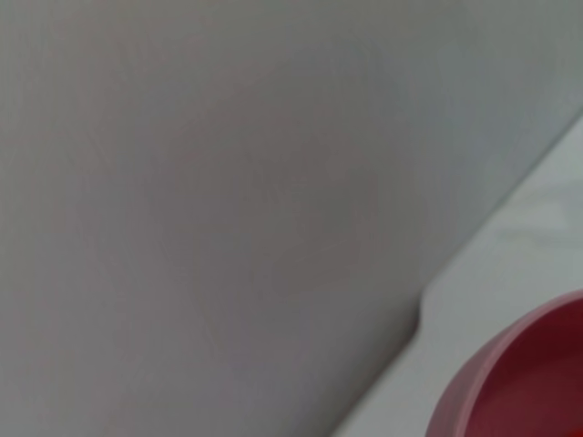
Say the depth of the spot at pixel (306,342).
=> 0.401 metres
Depth reading at the spot at pixel (248,215)?
=> 0.338 metres
Distance from the spot at pixel (162,72) to the spot at pixel (306,342)?
=> 0.217 metres
Next, the distance between the spot at pixel (282,87) and the spot at pixel (46,224).
=> 0.153 metres
